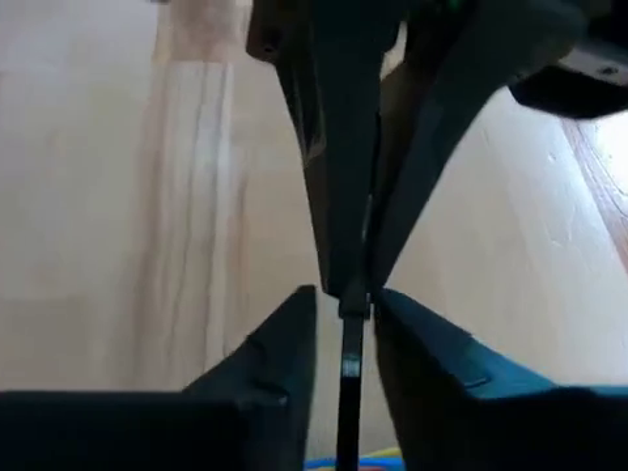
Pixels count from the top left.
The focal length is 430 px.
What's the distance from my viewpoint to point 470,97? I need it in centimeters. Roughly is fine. Point 470,97 sits about 9 cm away.
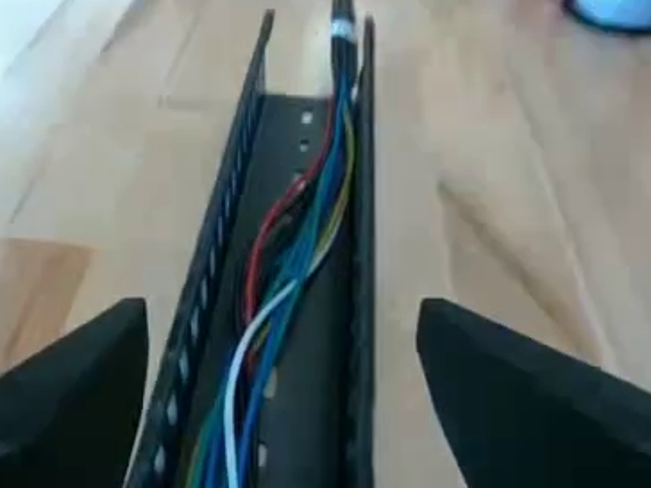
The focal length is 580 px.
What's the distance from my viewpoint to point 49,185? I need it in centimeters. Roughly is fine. Point 49,185 sits about 25 cm away.
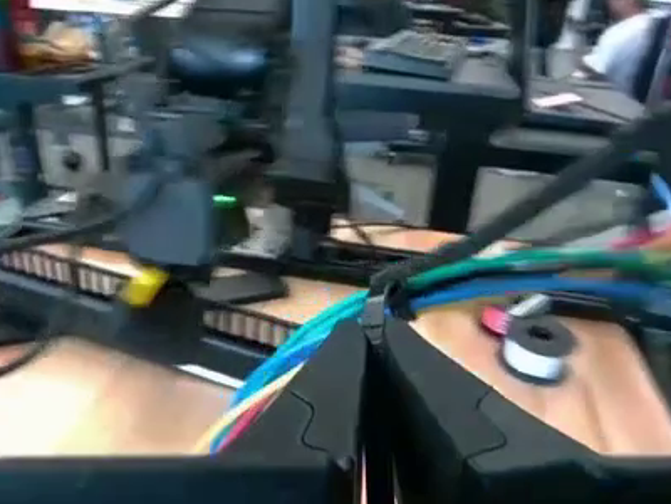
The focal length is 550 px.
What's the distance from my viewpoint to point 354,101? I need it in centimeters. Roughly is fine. Point 354,101 sits about 95 cm away.
